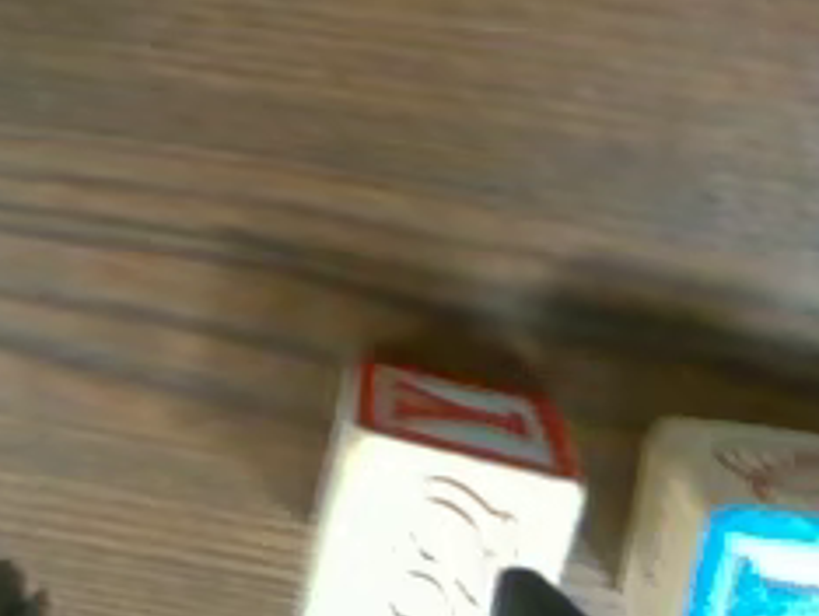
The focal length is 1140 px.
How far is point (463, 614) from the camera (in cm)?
14.6
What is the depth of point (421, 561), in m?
0.14
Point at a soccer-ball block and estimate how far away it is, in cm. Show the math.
Position in the image: (453, 484)
Edges: (322, 501), (569, 552)
Size in the image = √((569 − 322)² + (552 − 501)²) = 252 px
Actual size ≈ 3.1 cm
Distance from the camera = focal length × actual size / size in the image = 1140 × 3.1 / 252 = 14.0 cm
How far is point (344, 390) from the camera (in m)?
0.17
